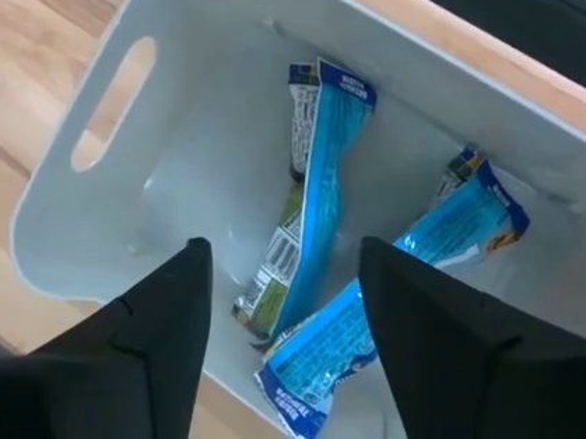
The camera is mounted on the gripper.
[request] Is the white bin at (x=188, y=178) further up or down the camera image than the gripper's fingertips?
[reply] Up
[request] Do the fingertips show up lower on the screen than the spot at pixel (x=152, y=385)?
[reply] No
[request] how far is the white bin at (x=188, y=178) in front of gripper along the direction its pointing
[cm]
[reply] 11.8 centimetres
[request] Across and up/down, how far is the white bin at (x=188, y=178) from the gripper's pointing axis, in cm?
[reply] Left by 4.3 centimetres, then down by 2.2 centimetres
